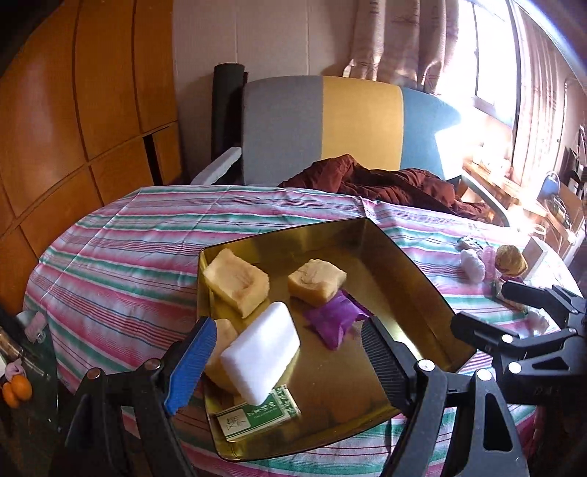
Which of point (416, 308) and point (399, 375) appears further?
point (416, 308)

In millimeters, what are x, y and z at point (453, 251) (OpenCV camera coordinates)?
(344, -10, 380)

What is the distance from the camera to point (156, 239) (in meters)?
0.422

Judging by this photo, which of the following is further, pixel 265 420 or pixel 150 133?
pixel 150 133

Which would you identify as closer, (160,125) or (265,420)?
(265,420)

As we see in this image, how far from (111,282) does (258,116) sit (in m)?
0.929

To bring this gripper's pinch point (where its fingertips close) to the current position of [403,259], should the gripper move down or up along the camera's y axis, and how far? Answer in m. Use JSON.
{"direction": "up", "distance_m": 0.030}

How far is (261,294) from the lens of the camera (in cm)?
28.4

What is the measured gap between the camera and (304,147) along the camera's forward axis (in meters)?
0.944

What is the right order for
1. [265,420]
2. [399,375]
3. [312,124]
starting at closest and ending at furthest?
[399,375], [265,420], [312,124]

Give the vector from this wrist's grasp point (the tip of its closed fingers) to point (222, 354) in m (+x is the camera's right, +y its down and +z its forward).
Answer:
(-0.050, 0.041, 0.026)

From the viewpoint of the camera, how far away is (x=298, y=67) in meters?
0.913

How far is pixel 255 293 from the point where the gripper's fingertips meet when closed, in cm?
14.7

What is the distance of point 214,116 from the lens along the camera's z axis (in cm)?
97.8

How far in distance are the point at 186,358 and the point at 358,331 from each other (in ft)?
0.745

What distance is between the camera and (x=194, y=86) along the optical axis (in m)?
0.998

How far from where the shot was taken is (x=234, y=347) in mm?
162

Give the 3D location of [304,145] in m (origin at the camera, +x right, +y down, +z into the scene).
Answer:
(0.072, -0.504, 0.940)

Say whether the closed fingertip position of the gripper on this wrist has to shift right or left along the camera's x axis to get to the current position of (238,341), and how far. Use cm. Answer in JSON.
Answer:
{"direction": "left", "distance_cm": 4.0}

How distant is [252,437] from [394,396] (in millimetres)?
177

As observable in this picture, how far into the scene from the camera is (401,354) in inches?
3.11

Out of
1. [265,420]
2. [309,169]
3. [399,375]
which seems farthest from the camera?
[309,169]

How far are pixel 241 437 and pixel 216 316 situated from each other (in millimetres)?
161

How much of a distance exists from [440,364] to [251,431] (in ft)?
0.757

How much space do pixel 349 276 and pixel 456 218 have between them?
1.388 feet

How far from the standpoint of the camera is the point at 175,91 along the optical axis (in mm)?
1002

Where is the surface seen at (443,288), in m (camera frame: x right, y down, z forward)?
(0.252, 0.053, 0.303)
